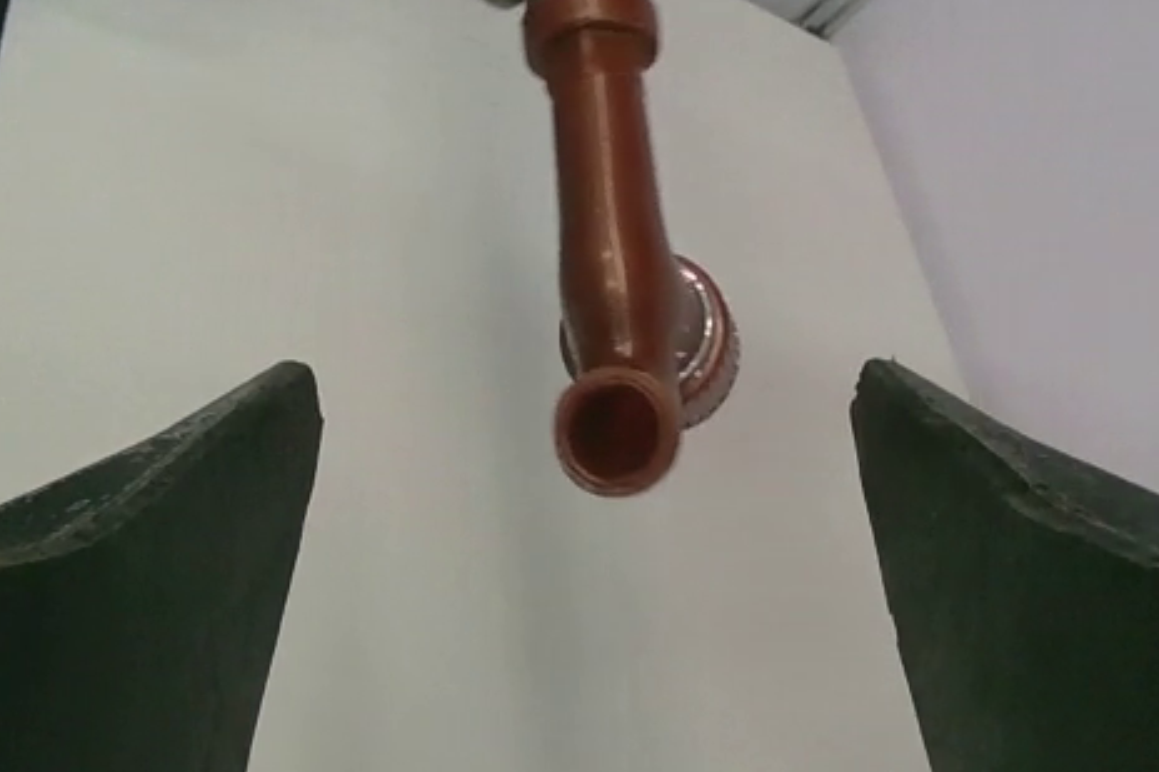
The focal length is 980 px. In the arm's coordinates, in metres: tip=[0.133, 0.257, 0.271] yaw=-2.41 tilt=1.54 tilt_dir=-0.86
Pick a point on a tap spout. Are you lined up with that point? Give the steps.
Tap spout: pixel (615, 423)
Spot straight below the gripper: (555, 404)
Offset right in the image ≈ 0.011 m
Offset up in the image ≈ -0.001 m
Image right, in the arm's axes = (cos(yaw), sin(yaw)) = (cos(-2.41), sin(-2.41)) = (-0.744, -0.668)
Image up, in the arm's axes = (-sin(yaw), cos(yaw)) = (0.668, -0.744)
Move = offset right × image right + offset up × image up = 0.011 × (-0.744, -0.668) + (-0.001) × (0.668, -0.744) = (-0.009, -0.007) m
New position = tip + move = (0.133, 0.257) + (-0.009, -0.007) = (0.124, 0.250) m
Distance to move = √((-0.009)² + (-0.007)²) = 0.011 m
Lined up (within 0.02 m)? 0.011 < 0.02, so yes
